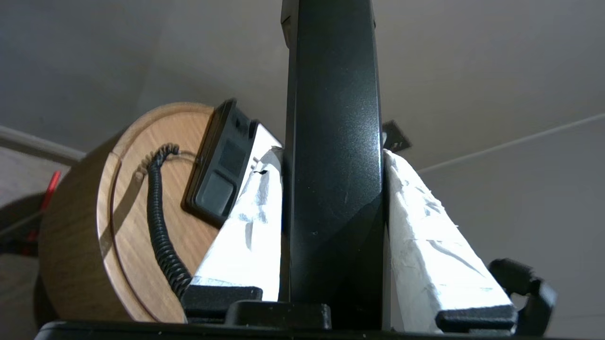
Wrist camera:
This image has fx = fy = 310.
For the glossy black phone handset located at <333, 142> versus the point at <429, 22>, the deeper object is the point at <429, 22>.
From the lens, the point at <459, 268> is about 7cm away.
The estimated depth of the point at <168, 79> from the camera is 58cm.
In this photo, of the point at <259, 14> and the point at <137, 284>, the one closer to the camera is the point at <137, 284>.
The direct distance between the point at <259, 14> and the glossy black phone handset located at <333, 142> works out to 46cm.
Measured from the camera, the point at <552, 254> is 77cm away.
